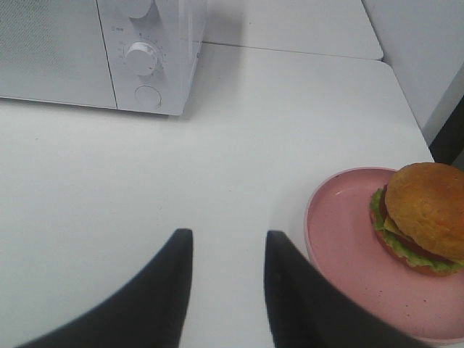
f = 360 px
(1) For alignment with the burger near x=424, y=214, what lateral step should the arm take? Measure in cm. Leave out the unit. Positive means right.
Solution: 16
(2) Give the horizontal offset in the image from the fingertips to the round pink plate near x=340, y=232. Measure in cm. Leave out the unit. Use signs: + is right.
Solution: 12
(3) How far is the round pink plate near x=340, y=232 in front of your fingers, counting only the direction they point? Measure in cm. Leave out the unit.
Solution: 22
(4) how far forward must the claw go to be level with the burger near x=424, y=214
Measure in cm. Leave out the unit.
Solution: 16
